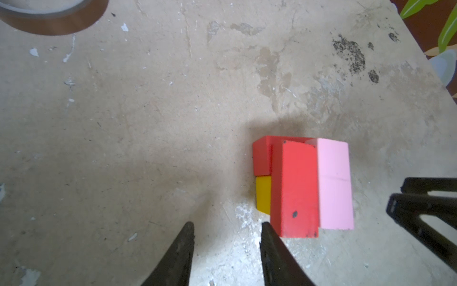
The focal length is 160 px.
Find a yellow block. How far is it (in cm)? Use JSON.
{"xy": [263, 194], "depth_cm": 13.5}
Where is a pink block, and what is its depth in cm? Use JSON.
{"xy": [334, 183], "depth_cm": 11.8}
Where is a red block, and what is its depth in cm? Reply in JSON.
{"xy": [294, 191], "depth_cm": 11.0}
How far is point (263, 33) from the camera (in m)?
0.191
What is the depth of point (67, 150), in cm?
12.1
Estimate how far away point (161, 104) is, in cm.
14.5
